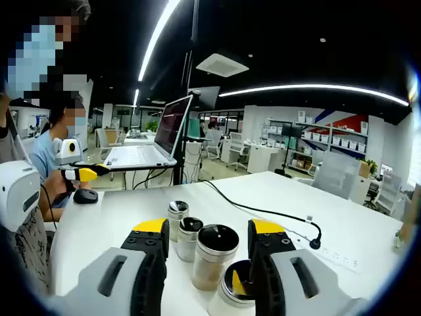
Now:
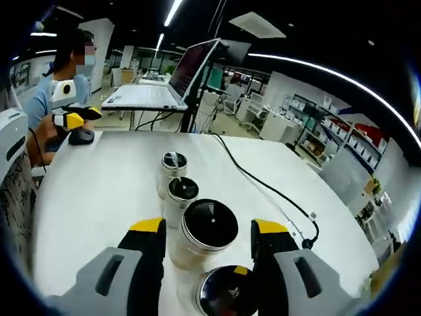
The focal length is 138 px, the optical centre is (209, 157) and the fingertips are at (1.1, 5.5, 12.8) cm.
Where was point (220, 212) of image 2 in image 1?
[223, 230]
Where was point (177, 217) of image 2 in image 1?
[192, 248]
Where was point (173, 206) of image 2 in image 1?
[186, 240]
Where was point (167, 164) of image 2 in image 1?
[172, 210]
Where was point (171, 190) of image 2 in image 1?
[182, 227]
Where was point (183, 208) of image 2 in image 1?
[194, 239]
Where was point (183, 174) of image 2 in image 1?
[187, 216]
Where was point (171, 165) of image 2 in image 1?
[176, 211]
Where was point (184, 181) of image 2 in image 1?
[190, 219]
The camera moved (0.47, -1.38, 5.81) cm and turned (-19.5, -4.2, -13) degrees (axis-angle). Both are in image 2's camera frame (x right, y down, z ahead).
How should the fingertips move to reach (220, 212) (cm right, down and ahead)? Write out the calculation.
In image 1: (223, 230)
Lens distortion: too large to triangulate
Depth ≈ 12.0 cm
Right of the camera ≈ 1.0 cm
Down from the camera ≈ 5.1 cm
From the fingertips = (right, down, depth) - fingertips = (1.0, 5.1, 12.0) - (1.1, 5.5, 12.8) = (-0.1, -0.4, -0.8) cm
If I closed now, would that point be between the fingertips? yes
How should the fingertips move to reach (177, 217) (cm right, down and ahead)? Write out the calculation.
In image 1: (192, 248)
Lens distortion: too large to triangulate
Depth ≈ 19.3 cm
Right of the camera ≈ -4.8 cm
Down from the camera ≈ 9.2 cm
From the fingertips = (right, down, depth) - fingertips = (-4.8, 9.2, 19.3) - (1.1, 5.5, 12.8) = (-5.9, 3.7, 6.5) cm
If I closed now, would that point be between the fingertips? no
